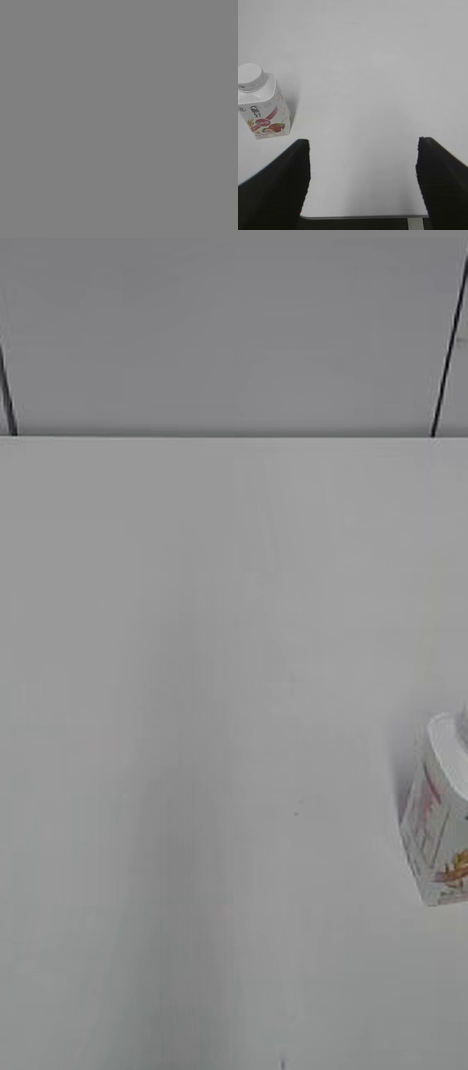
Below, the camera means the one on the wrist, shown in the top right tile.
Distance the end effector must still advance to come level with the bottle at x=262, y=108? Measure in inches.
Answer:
7.6 in
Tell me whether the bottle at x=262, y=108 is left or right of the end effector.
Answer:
Left
